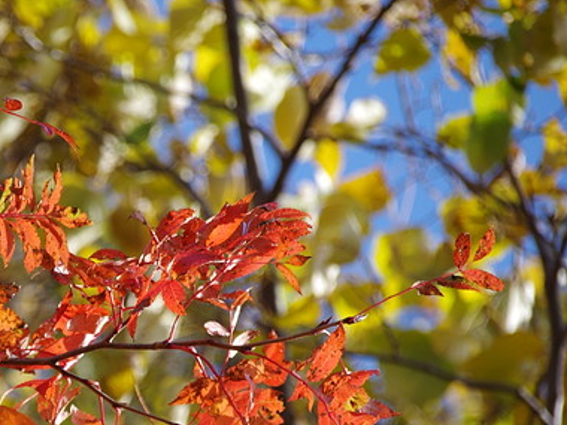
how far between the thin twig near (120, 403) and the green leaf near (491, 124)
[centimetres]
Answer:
79.4 cm
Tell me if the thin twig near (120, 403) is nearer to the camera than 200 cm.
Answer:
yes
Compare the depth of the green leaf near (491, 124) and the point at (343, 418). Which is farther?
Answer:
the green leaf near (491, 124)
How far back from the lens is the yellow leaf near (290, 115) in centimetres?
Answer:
167.6 cm
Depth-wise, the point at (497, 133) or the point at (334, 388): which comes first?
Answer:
the point at (334, 388)
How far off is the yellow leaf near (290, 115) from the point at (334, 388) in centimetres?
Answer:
84.1 cm
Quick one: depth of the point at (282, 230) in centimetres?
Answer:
87.6 cm
